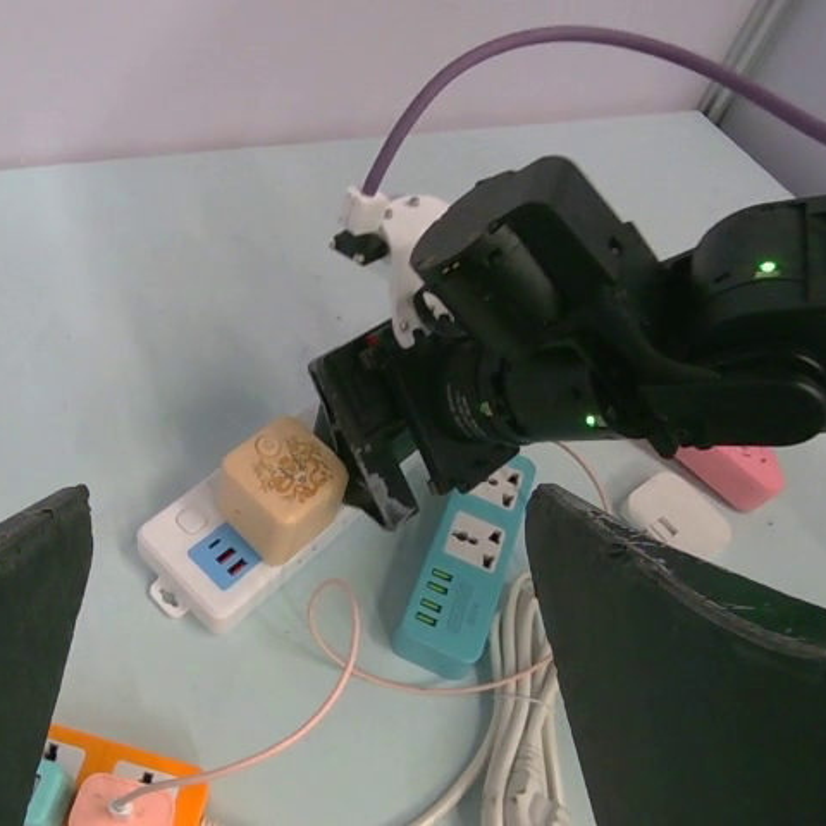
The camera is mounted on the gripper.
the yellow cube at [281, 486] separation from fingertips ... 0.255 m
